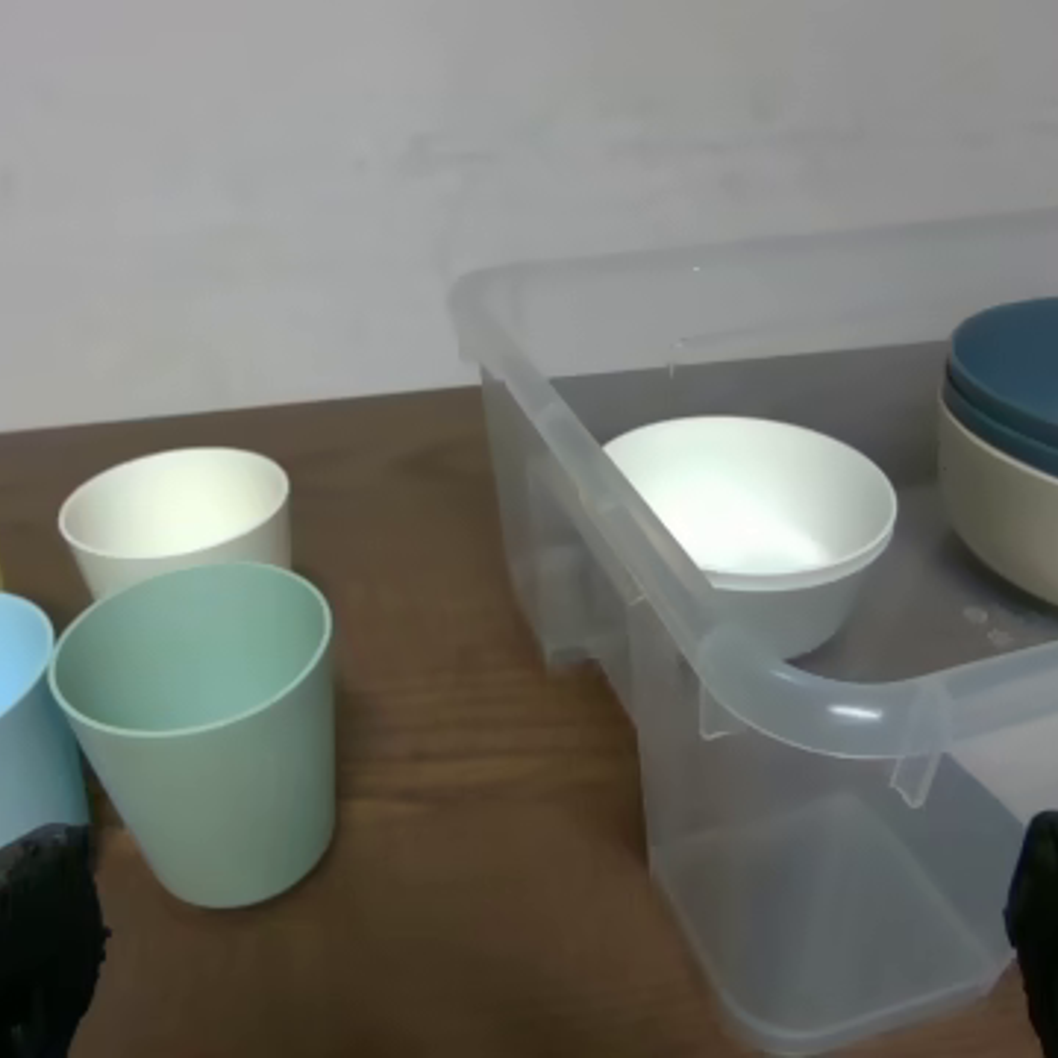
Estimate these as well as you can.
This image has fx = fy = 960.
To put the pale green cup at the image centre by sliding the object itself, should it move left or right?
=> right
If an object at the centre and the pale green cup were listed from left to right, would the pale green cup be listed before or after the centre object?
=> before
